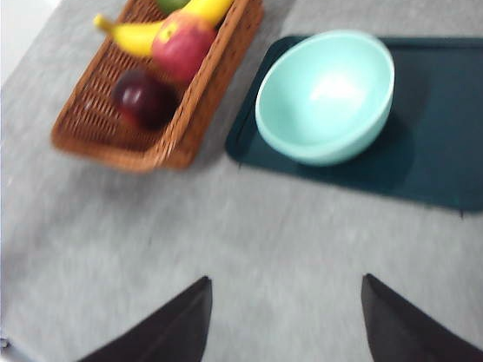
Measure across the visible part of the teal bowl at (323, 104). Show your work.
Actual size ≈ 12.1 cm
Edge pixels: (295, 159), (358, 32)
Size in the image = √((358 − 295)² + (159 − 32)²) = 142 px
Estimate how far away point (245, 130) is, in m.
0.422
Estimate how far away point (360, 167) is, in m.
0.348
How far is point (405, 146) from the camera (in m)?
0.339
